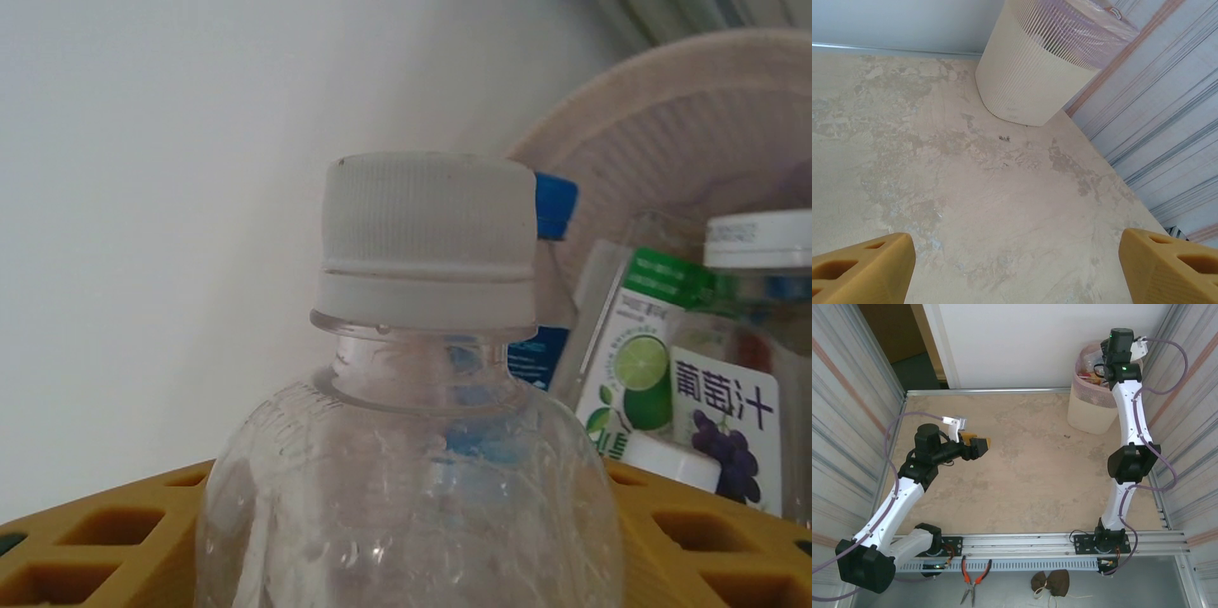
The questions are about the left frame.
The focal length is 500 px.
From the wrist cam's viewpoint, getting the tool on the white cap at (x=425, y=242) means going up.
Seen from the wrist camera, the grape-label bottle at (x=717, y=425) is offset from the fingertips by 10.6 cm right.
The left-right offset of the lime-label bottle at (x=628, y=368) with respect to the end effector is 8.9 cm right.
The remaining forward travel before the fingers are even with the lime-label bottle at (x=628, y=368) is 9.9 cm.
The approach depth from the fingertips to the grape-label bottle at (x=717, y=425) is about 6.5 cm.
